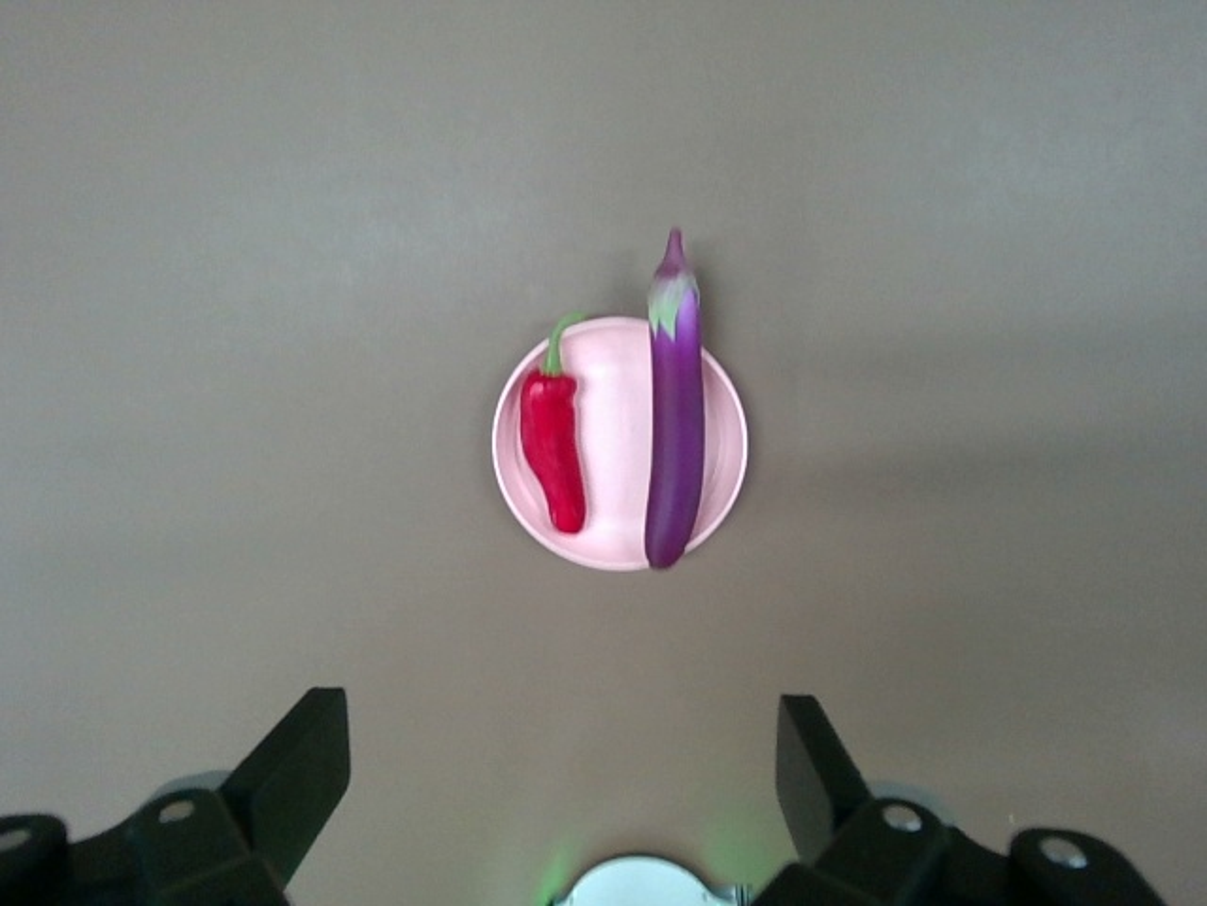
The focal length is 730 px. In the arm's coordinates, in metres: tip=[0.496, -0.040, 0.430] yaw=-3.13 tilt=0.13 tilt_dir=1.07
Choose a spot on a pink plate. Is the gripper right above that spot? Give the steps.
Pink plate: pixel (606, 350)
Going straight down, the gripper lands at: (631, 430)
Offset right in the picture ≈ -0.018 m
Offset up in the picture ≈ 0.064 m
Picture right, in the arm's axes = (cos(yaw), sin(yaw)) = (cos(-3.13), sin(-3.13)) = (-1.000, -0.012)
Picture up, in the arm's axes = (-sin(yaw), cos(yaw)) = (0.012, -1.000)
Move = offset right · picture right + offset up · picture up = -0.018 · (-1.000, -0.012) + 0.064 · (0.012, -1.000) = (0.019, -0.064) m
New position = tip + move = (0.496, -0.040) + (0.019, -0.064) = (0.515, -0.104) m
Length of the move = √(0.019² + (-0.064)²) = 0.067 m
Lined up (within 0.02 m)? 0.067 ≥ 0.02, so no
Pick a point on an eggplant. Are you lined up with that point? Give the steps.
Eggplant: pixel (676, 457)
Going straight down, the gripper lands at: (631, 430)
Offset right in the picture ≈ 0.034 m
Offset up in the picture ≈ -0.009 m
Picture right, in the arm's axes = (cos(yaw), sin(yaw)) = (cos(-3.13), sin(-3.13)) = (-1.000, -0.012)
Picture up, in the arm's axes = (-sin(yaw), cos(yaw)) = (0.012, -1.000)
Move = offset right · picture right + offset up · picture up = 0.034 · (-1.000, -0.012) + (-0.009) · (0.012, -1.000) = (-0.034, 0.009) m
New position = tip + move = (0.496, -0.040) + (-0.034, 0.009) = (0.462, -0.031) m
Length of the move = √((-0.034)² + 0.009²) = 0.035 m
Lined up (within 0.02 m)? 0.035 ≥ 0.02, so no
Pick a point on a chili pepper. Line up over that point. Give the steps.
Chili pepper: pixel (547, 397)
Going straight down, the gripper lands at: (631, 430)
Offset right in the picture ≈ -0.060 m
Offset up in the picture ≈ 0.033 m
Picture right, in the arm's axes = (cos(yaw), sin(yaw)) = (cos(-3.13), sin(-3.13)) = (-1.000, -0.012)
Picture up, in the arm's axes = (-sin(yaw), cos(yaw)) = (0.012, -1.000)
Move = offset right · picture right + offset up · picture up = -0.060 · (-1.000, -0.012) + 0.033 · (0.012, -1.000) = (0.060, -0.032) m
New position = tip + move = (0.496, -0.040) + (0.060, -0.032) = (0.556, -0.072) m
Length of the move = √(0.060² + (-0.032)²) = 0.068 m
Lined up to begin with (within 0.02 m)? 0.068 ≥ 0.02, so no
